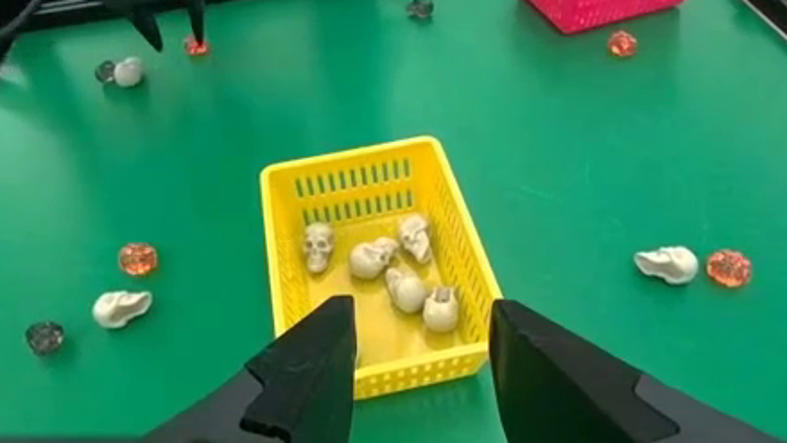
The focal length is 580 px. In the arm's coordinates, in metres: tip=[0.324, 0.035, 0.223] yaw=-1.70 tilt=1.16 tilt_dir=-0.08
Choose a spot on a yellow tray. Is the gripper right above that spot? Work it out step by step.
Yellow tray: at (328, 185)
Going straight down, the gripper lands: below the picture
Error right in the picture ≈ -0.054 m
Error up in the picture ≈ 0.221 m
Picture right, in the arm's axes = (cos(yaw), sin(yaw)) = (cos(-1.70), sin(-1.70)) = (-0.129, -0.992)
Picture up, in the arm's axes = (-sin(yaw), cos(yaw)) = (0.992, -0.129)
Move = error right · picture right + error up · picture up = -0.054 · (-0.129, -0.992) + 0.221 · (0.992, -0.129) = (0.226, 0.025) m
New position = tip + move = (0.324, 0.035) + (0.226, 0.025) = (0.550, 0.060) m
Distance to move = √(0.226² + 0.025²) = 0.227 m
Lined up (within 0.02 m)? 0.227 ≥ 0.02, so no
